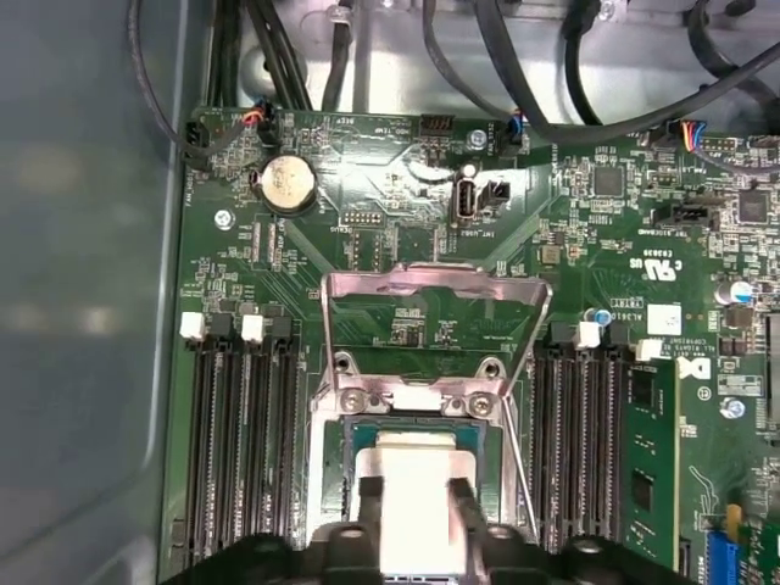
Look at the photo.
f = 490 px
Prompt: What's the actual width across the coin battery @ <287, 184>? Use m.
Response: 0.021 m

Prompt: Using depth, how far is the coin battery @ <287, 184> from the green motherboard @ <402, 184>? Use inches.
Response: 1.7 in

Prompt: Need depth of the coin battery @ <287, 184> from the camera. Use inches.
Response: 7.0 in

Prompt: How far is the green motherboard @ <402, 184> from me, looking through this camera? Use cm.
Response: 18.4 cm

